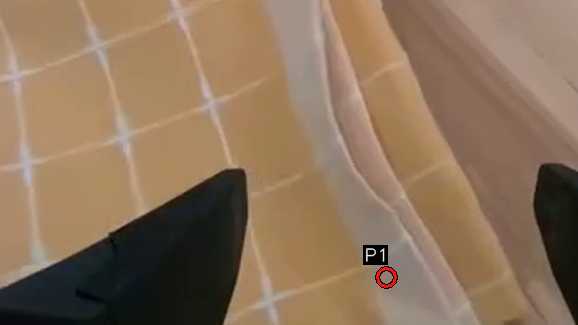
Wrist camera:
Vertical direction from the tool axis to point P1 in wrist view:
down
